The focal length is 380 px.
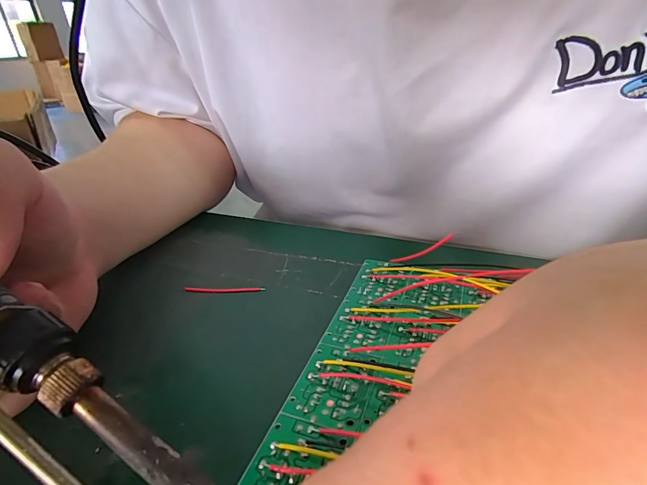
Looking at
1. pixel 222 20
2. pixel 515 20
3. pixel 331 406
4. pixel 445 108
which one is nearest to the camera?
pixel 331 406

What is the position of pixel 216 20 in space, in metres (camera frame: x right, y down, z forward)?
(-0.068, -0.141, 0.241)

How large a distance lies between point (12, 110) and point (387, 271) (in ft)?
1.55

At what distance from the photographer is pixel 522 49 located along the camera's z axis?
0.624ft

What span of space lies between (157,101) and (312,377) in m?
0.28

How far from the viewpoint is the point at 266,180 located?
0.32 m

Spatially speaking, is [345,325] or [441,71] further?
[441,71]

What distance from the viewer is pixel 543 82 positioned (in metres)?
0.20

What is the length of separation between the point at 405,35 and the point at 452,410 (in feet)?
0.61

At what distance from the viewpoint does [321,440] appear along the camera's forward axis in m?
0.11

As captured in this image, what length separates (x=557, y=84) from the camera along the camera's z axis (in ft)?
0.64

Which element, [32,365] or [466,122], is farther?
[466,122]

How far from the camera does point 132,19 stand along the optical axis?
0.27 metres

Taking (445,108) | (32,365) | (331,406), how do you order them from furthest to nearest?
(445,108), (331,406), (32,365)

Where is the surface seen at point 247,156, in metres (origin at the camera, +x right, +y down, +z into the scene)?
(-0.060, -0.069, 0.302)

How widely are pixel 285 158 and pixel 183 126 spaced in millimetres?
104

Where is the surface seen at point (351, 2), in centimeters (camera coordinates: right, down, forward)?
(1.5, -12.8, 20.3)

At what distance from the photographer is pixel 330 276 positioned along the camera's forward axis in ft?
0.74

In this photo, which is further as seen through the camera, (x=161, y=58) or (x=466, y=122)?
(x=161, y=58)

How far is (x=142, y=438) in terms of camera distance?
0.306 feet

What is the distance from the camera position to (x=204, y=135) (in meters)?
0.33

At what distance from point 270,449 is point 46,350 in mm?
66

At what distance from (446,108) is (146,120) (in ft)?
0.79
